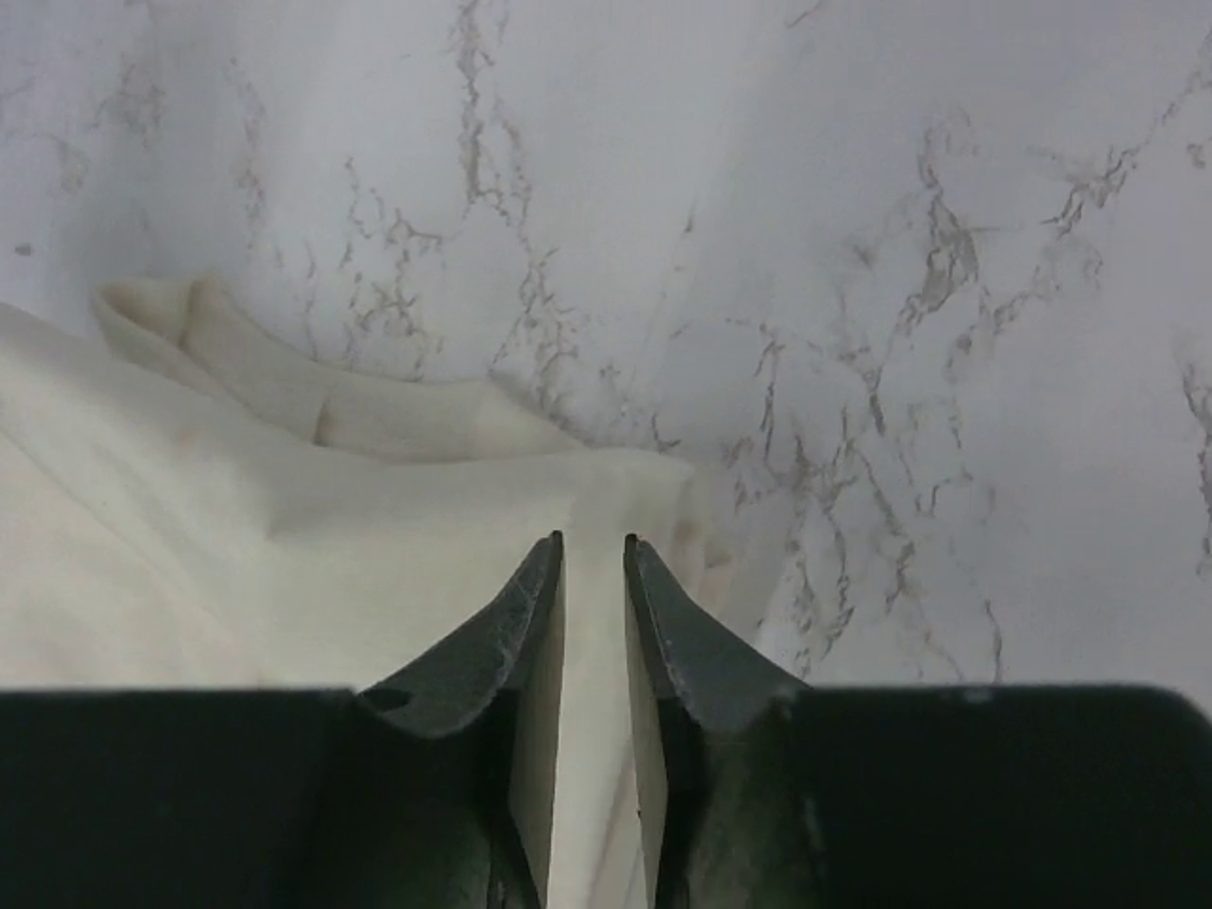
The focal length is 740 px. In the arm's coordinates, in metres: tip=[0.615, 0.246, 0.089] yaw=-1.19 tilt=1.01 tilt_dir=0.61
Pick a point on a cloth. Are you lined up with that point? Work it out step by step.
Cloth: at (233, 512)
Going straight down, the gripper lands at: (677, 552)
Gap right in the image ~ -0.147 m
Gap up in the image ~ 0.013 m
Image right, in the arm's axes = (cos(yaw), sin(yaw)) = (cos(-1.19), sin(-1.19)) = (0.372, -0.928)
Image up, in the arm's axes = (-sin(yaw), cos(yaw)) = (0.928, 0.372)
Move = gap right * image right + gap up * image up = -0.147 * (0.372, -0.928) + 0.013 * (0.928, 0.372) = (-0.043, 0.141) m
Target = tip + move = (0.615, 0.246) + (-0.043, 0.141) = (0.572, 0.387) m
Length of the move = sqrt((-0.043)**2 + 0.141**2) = 0.147 m
Lined up (within 0.02 m)? 0.147 >= 0.02, so no
